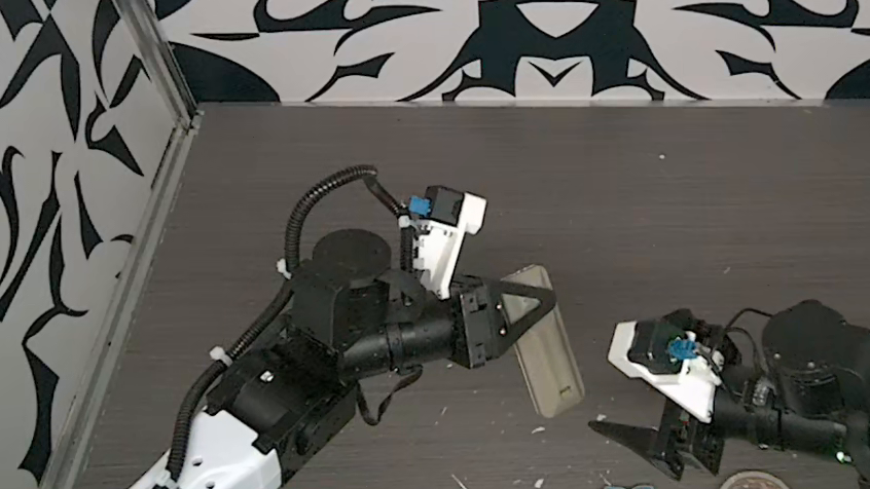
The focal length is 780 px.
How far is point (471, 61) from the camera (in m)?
1.203
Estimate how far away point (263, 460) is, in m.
0.511
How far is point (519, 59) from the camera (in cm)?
120.6
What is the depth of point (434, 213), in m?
0.642
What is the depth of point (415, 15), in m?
1.136
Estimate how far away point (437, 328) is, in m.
0.623
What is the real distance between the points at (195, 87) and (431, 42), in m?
0.400
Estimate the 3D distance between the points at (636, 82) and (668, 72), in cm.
5.5
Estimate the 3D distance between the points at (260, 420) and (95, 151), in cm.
67.5
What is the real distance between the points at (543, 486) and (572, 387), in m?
0.226
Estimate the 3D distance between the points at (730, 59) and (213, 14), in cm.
78.4
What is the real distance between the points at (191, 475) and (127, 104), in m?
0.770
